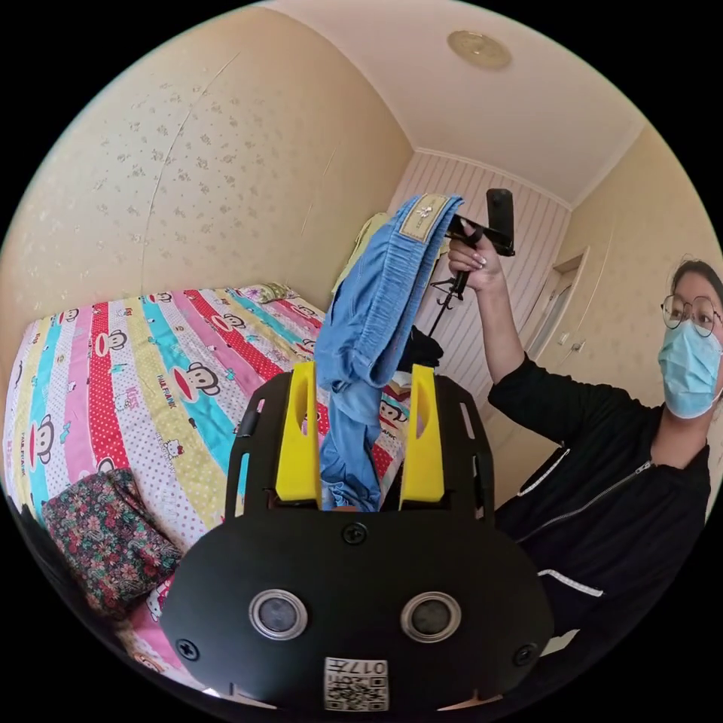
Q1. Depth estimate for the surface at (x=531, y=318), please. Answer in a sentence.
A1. The image puts the surface at (x=531, y=318) at a depth of 213.3cm.

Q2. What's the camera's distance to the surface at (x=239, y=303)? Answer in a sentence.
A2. Relative to the camera, the surface at (x=239, y=303) sits at a depth of 124.9cm.

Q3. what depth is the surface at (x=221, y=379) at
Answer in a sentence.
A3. The camera sees the surface at (x=221, y=379) at a depth of 67.3cm.

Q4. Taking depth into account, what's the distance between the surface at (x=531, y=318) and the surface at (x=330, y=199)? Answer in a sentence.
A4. The direct distance between the surface at (x=531, y=318) and the surface at (x=330, y=199) works out to 265.4cm.

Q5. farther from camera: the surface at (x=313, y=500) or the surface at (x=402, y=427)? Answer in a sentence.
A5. In this photo, of the surface at (x=313, y=500) and the surface at (x=402, y=427), the more distant one is the surface at (x=402, y=427).

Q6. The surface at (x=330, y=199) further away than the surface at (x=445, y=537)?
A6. yep

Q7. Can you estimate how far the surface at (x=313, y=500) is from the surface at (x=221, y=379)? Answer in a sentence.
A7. A string stretched from the surface at (x=221, y=379) to the surface at (x=313, y=500) would measure 79.3cm.

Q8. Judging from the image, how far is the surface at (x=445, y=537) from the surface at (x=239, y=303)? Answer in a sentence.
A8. A string stretched from the surface at (x=445, y=537) to the surface at (x=239, y=303) would measure 156.4cm.

